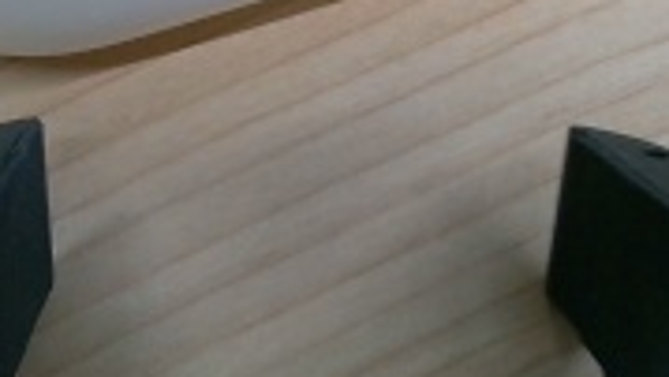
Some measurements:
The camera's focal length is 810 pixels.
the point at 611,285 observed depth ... 8.5 cm.
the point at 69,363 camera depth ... 10.0 cm.
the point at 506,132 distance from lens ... 12.3 cm.
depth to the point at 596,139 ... 9.0 cm.
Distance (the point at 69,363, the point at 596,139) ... 6.7 cm.
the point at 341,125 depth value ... 12.0 cm.
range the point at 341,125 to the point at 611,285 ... 4.7 cm.
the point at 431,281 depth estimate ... 11.1 cm.
